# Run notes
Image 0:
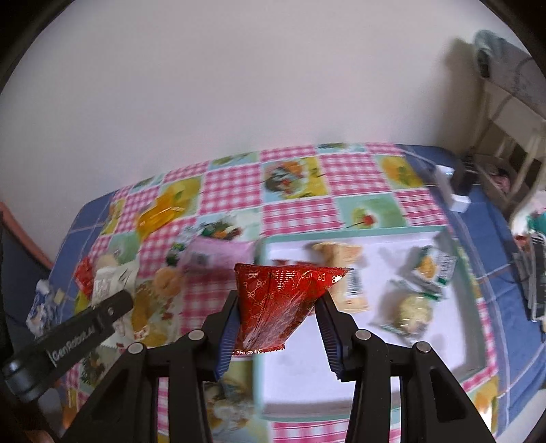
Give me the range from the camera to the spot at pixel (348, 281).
The camera is separated from the spot at pixel (348, 281) by 220 millimeters.
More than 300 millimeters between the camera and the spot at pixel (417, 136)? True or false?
true
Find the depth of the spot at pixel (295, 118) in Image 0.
The spot at pixel (295, 118) in Image 0 appears at a camera distance of 404 millimeters.
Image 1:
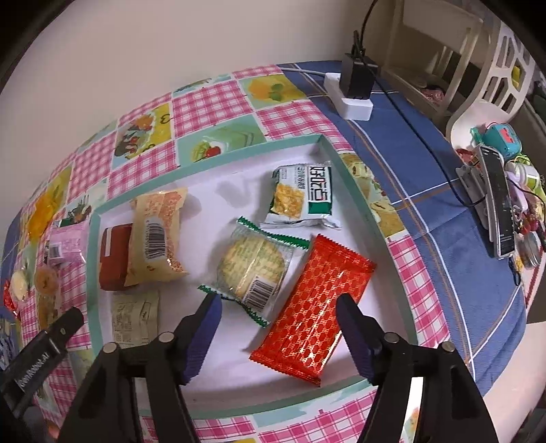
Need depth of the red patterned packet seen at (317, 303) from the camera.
From the viewpoint of this photo, the red patterned packet seen at (317, 303) is 161 millimeters away.
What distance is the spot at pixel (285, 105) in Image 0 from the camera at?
Along the camera's viewing axis, the spot at pixel (285, 105) in Image 0 is 381 millimeters out.
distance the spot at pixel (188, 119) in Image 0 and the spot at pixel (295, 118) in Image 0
Taking depth into account, the spot at pixel (188, 119) in Image 0 and the spot at pixel (295, 118) in Image 0 are 237 millimeters apart.
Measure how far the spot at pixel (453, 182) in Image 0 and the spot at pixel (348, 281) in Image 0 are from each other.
In the real scene, the spot at pixel (453, 182) in Image 0 and the spot at pixel (348, 281) in Image 0 are separated by 322 millimeters, point to point.
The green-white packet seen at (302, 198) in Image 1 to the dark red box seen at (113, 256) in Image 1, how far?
Measured in 3D, the distance from the green-white packet seen at (302, 198) in Image 1 to the dark red box seen at (113, 256) in Image 1 is 195 millimeters.
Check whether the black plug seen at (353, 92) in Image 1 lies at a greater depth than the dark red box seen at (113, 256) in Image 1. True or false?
true
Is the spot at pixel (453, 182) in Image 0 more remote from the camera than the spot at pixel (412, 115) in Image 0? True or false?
false
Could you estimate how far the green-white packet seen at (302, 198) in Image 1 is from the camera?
Seen from the camera, the green-white packet seen at (302, 198) in Image 1 lies at a depth of 176 millimeters.
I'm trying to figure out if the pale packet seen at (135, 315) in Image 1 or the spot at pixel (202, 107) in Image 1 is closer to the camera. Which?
Of the pale packet seen at (135, 315) in Image 1 and the spot at pixel (202, 107) in Image 1, the shallower in depth is the pale packet seen at (135, 315) in Image 1.
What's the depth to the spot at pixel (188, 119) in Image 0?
The range from the camera to the spot at pixel (188, 119) in Image 0 is 384 millimeters.
